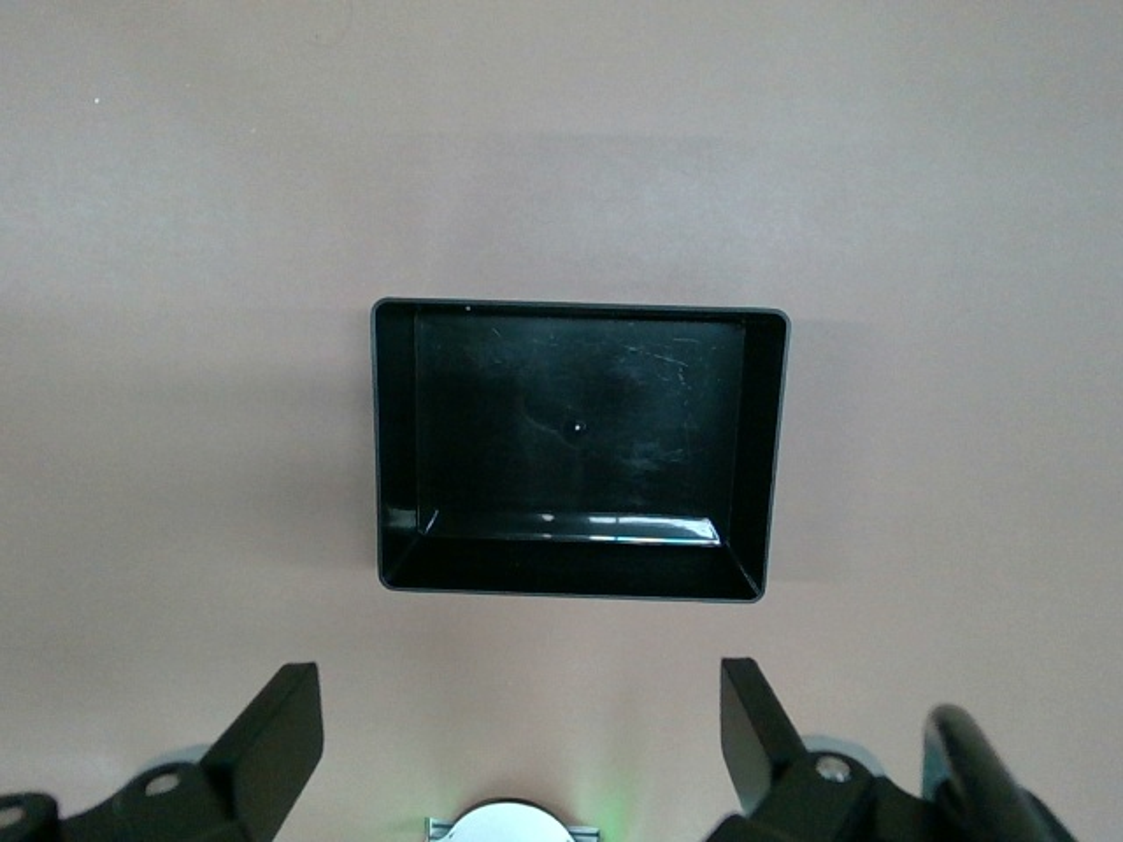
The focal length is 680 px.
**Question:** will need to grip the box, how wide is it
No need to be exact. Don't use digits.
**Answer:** thirteen inches

